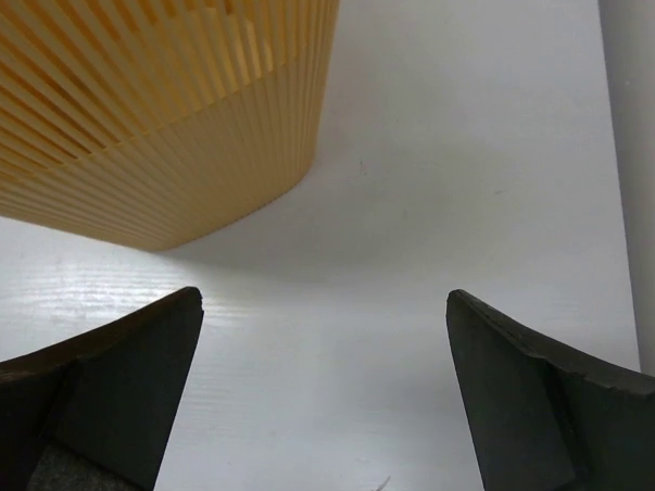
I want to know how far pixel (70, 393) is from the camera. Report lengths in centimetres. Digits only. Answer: 7.9
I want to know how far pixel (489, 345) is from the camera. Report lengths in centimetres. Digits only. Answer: 10.6
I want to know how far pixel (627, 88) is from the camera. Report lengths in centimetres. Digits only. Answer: 39.0
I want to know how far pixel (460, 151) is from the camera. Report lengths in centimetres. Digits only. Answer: 37.5
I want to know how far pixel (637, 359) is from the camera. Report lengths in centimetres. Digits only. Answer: 34.2
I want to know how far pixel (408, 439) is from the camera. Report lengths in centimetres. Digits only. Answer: 32.9
